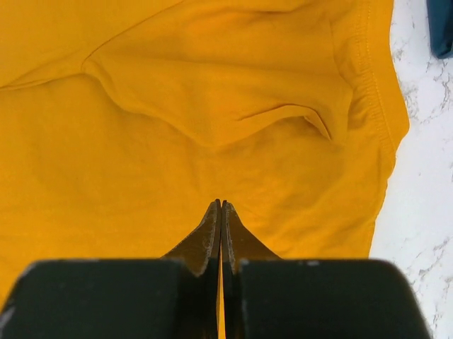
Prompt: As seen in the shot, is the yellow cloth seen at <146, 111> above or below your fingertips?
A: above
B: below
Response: A: above

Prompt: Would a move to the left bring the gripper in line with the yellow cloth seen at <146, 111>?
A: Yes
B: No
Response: A: Yes

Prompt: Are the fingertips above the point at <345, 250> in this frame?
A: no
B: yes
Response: B: yes

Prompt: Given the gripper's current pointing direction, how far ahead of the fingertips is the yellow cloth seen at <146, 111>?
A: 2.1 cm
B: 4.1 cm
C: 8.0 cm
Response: C: 8.0 cm

